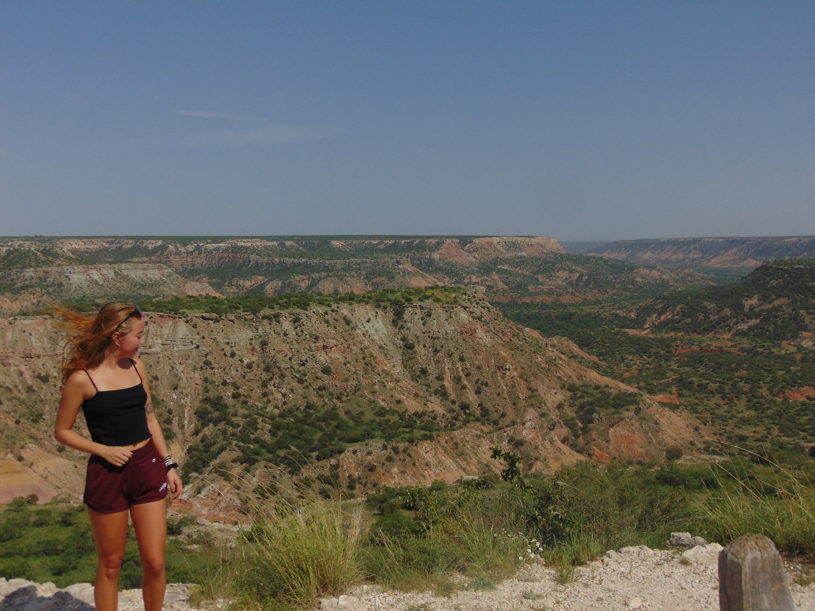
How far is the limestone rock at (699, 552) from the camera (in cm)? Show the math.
Edges: (681, 555), (723, 548)
Actual size ≈ 24.7 cm
Apparent size = √((723 − 681)² + (555 − 548)²) = 43 px
Focal length ≈ 990 px
Distance from the camera = focal length × actual size / apparent size = 990 × 24.7 / 43 = 568.7 cm
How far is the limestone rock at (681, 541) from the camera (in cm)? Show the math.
Edges: (667, 540), (695, 543)
Actual size ≈ 16.8 cm
Apparent size = √((695 − 667)² + (543 − 540)²) = 28 px
Distance from the camera = focal length × actual size / apparent size = 990 × 16.8 / 28 = 594.0 cm
